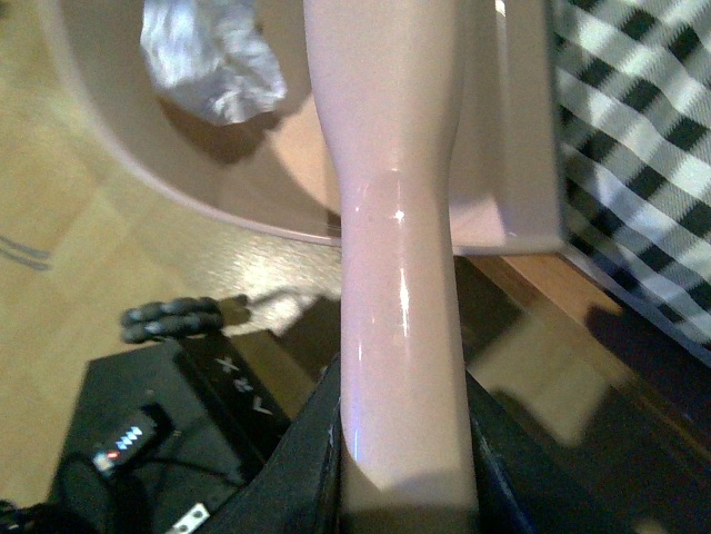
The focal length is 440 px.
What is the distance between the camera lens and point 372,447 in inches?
2.91

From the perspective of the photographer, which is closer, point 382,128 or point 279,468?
point 279,468

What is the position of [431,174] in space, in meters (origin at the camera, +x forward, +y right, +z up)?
(0.092, 0.016, 0.020)

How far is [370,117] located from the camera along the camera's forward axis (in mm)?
94

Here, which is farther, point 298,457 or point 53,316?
point 53,316

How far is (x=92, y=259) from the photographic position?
839 mm

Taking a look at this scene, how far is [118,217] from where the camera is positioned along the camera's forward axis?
2.735 ft

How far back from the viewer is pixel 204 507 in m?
0.48

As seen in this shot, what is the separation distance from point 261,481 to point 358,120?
2.83 inches

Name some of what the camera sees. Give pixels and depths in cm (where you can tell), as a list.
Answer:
- wad (212, 50)
- pan (101, 106)
- brush handle (394, 223): 8.7 cm

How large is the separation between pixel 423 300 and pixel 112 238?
0.89 metres

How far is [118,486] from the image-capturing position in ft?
1.67

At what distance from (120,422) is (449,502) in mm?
561

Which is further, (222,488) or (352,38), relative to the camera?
(222,488)

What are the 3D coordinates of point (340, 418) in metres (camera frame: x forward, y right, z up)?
(0.078, -0.003, -0.026)

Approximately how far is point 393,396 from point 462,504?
0.78 inches

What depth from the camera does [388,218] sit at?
8.7 cm

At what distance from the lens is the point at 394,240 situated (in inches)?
3.36
